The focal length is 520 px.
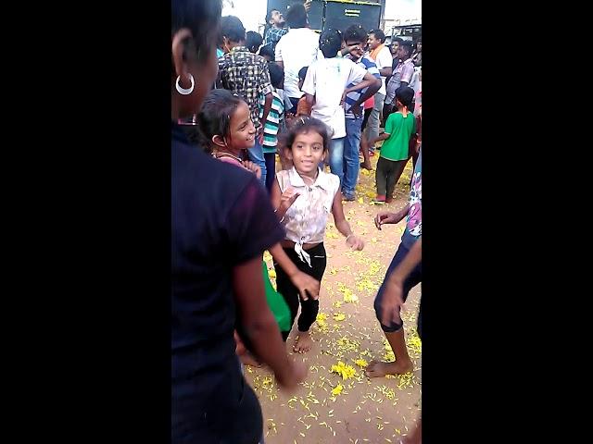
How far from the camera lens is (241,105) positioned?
2248 millimetres

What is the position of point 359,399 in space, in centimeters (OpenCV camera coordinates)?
(33, 92, 270)

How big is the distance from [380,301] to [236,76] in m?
2.57

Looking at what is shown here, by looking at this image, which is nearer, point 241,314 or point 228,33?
point 241,314

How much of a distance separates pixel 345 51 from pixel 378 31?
211 cm

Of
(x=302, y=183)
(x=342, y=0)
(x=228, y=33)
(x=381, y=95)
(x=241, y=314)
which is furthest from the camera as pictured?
(x=342, y=0)

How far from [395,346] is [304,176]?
40.8 inches

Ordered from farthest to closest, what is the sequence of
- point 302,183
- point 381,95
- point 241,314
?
point 381,95, point 302,183, point 241,314

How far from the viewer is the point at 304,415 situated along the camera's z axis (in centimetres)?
256

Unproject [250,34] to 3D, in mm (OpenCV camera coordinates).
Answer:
(-547, -2239, 6184)

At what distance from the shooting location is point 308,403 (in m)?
2.64

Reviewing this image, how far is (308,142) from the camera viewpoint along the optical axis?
2652 mm

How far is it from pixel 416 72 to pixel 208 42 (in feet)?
22.8

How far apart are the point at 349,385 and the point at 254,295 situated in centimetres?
189

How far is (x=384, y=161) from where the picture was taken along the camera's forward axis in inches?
236

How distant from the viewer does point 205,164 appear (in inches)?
36.0

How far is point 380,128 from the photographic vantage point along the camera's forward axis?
891 centimetres

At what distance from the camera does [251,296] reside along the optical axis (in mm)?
1107

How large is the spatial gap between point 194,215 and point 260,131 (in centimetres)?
381

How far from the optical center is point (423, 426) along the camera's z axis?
854 millimetres

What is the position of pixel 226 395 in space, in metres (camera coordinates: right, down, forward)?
(-0.16, 0.39, 1.17)

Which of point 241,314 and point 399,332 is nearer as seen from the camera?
point 241,314
